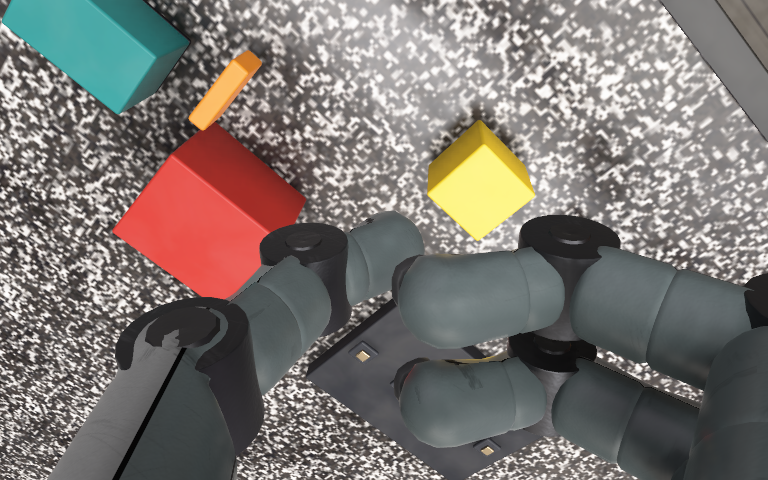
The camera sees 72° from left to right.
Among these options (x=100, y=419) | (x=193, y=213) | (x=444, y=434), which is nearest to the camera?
(x=100, y=419)

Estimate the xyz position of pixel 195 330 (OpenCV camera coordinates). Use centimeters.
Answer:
(-2.9, 1.4, 8.2)

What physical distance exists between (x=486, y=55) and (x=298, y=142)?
0.145m

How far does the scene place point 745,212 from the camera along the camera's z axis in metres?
0.384

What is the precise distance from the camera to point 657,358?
77 millimetres

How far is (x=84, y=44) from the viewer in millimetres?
314

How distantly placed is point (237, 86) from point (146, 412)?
27.4cm

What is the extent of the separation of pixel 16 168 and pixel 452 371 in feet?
1.491

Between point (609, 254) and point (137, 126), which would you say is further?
point (137, 126)

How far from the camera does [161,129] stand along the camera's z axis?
393 millimetres

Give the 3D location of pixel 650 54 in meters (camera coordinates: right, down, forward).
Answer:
(0.169, -0.117, 0.336)

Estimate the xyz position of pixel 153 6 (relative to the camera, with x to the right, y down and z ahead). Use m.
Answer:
(-0.152, -0.154, 0.349)

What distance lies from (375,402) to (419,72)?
0.978ft

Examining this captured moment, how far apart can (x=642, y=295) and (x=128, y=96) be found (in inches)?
13.09

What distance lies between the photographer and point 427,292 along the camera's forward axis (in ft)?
0.263

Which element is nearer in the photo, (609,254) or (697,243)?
(609,254)

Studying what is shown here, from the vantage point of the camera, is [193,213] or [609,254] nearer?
[609,254]

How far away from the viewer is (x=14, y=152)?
41.5cm

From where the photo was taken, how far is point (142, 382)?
7.2 cm

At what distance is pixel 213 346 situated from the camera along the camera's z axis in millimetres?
80

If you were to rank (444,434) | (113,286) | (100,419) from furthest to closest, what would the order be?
(113,286)
(444,434)
(100,419)

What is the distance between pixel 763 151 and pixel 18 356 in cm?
67.1

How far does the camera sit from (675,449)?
0.269ft
